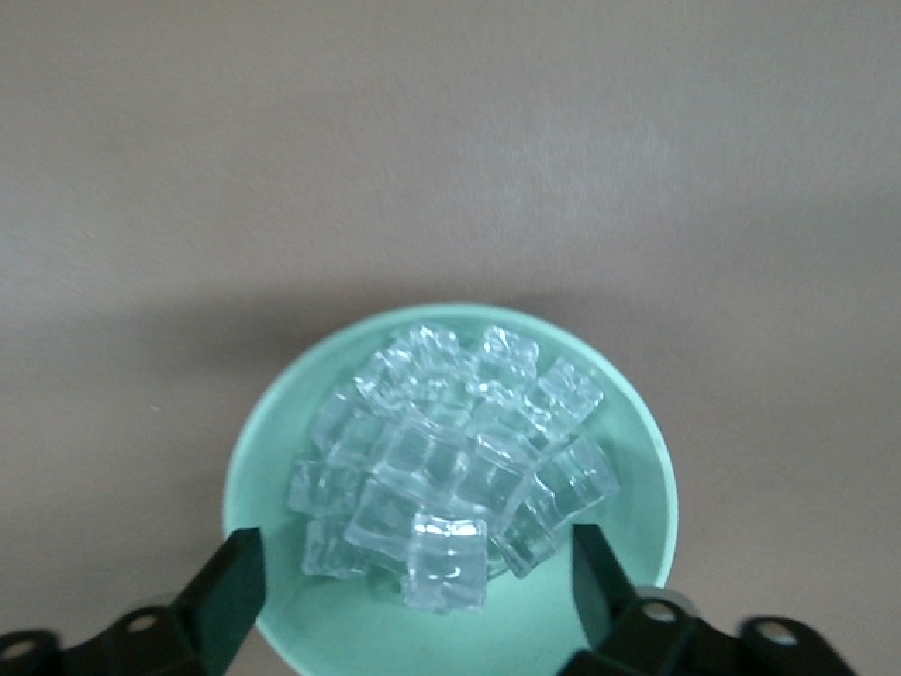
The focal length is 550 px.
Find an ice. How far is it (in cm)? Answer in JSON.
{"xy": [445, 578], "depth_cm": 19.0}
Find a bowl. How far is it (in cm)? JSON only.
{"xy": [330, 627], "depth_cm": 18.1}
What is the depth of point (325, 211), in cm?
20.0
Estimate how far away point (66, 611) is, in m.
0.22
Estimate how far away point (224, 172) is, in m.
0.20
